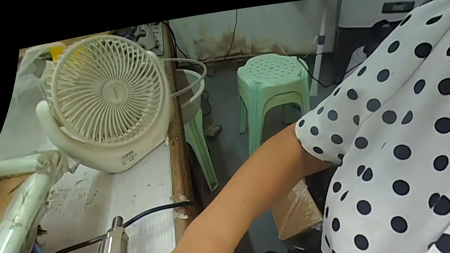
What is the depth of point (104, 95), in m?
0.379
